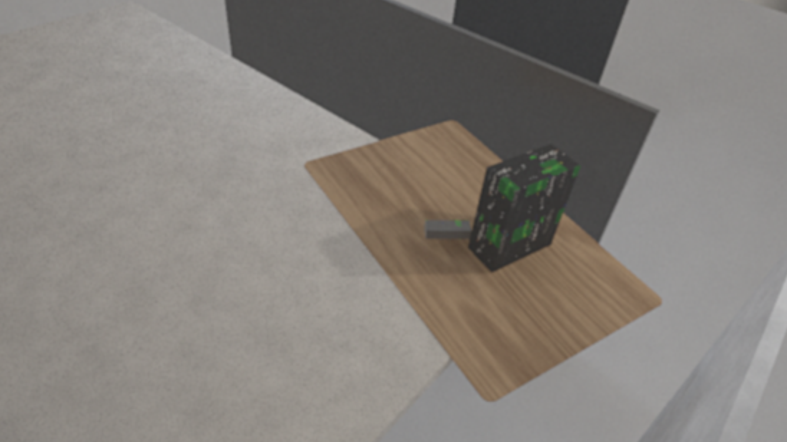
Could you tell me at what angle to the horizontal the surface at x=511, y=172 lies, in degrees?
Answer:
0 degrees
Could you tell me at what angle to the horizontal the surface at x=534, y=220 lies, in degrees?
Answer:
90 degrees
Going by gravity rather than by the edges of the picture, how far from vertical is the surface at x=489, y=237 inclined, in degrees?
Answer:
0 degrees
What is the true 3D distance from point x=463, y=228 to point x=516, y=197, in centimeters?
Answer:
19.5 centimetres
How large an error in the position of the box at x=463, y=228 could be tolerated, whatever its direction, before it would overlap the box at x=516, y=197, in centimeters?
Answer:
1.8 centimetres
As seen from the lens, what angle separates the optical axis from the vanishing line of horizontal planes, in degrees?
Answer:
43 degrees
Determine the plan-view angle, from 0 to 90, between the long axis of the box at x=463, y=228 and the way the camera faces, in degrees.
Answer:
83 degrees
